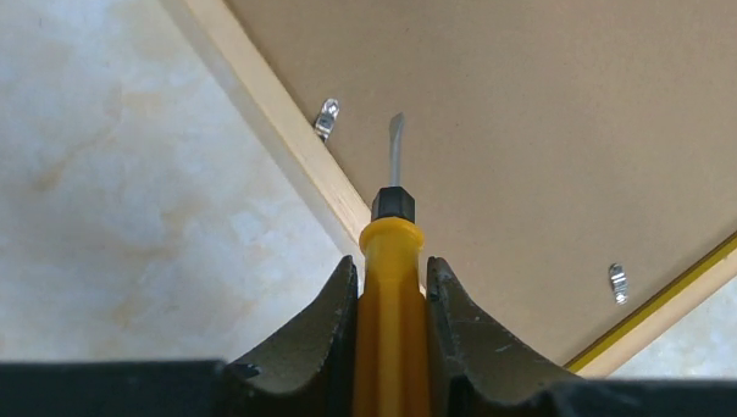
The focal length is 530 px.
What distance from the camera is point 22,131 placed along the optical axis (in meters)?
0.245

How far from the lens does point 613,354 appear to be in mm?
301

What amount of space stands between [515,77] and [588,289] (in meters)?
0.127

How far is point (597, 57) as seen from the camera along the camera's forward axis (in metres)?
0.272

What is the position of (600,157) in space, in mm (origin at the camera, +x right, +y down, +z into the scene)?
(127, -28, 281)

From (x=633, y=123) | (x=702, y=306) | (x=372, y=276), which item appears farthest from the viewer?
(x=702, y=306)

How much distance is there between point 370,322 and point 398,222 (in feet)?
0.109

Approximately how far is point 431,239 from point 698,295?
171 millimetres

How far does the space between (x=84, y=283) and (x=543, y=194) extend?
0.772ft

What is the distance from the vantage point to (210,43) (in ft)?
0.825

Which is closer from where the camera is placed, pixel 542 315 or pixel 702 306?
pixel 542 315

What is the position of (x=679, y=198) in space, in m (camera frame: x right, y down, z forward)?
(0.179, -0.006, 0.292)

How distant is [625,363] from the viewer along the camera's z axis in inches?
12.22

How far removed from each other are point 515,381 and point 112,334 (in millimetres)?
243

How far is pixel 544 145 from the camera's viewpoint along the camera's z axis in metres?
0.276

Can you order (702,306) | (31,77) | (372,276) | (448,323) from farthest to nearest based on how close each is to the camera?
1. (702,306)
2. (31,77)
3. (372,276)
4. (448,323)

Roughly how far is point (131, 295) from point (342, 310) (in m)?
0.192

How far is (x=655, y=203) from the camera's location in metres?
0.290

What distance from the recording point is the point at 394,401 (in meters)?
0.103

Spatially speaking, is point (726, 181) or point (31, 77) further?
point (726, 181)

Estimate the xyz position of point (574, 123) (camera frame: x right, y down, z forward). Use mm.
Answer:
(110, -45, 276)

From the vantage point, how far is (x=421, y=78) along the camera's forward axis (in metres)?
0.261

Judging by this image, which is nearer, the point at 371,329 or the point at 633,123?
the point at 371,329
